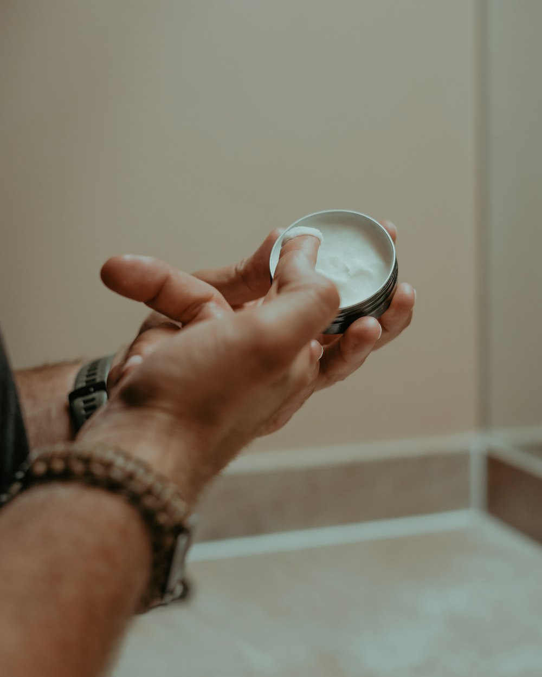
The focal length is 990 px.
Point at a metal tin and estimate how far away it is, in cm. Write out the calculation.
Position in the image: (366, 225)
Edge pixels: (320, 212), (380, 314)
Apparent span = sqrt((380 - 320)^2 + (314 - 212)^2) = 118 px
True span: about 6.3 cm
Depth = focal length * true span / apparent span = 990 * 6.3 / 118 = 52.9 cm
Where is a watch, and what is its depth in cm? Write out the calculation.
Position in the image: (89, 390)
Edge pixels: (75, 429), (108, 355)
Apparent span = sqrt((108 - 75)^2 + (429 - 355)^2) = 81 px
True span: about 4.5 cm
Depth = focal length * true span / apparent span = 990 * 4.5 / 81 = 55.0 cm
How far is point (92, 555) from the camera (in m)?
0.367
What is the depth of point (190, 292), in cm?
53.1
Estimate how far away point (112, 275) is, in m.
0.527
